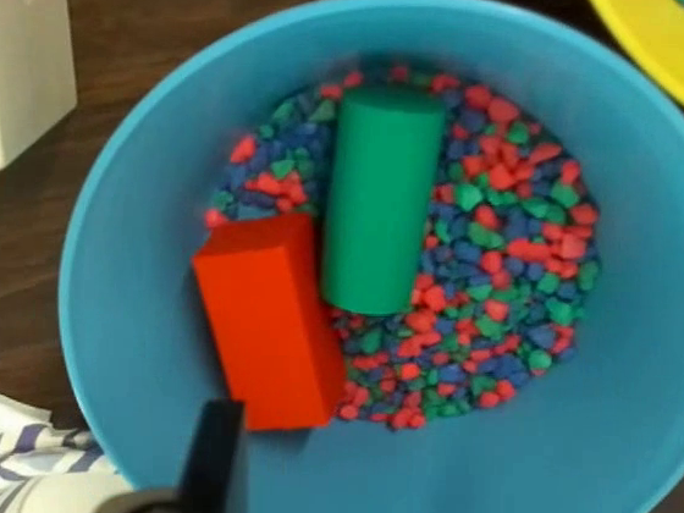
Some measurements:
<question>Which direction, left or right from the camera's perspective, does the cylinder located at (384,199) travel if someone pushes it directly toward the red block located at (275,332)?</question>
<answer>Left</answer>
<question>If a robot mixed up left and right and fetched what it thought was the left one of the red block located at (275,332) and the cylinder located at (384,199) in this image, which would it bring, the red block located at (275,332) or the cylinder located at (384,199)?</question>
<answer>The cylinder</answer>
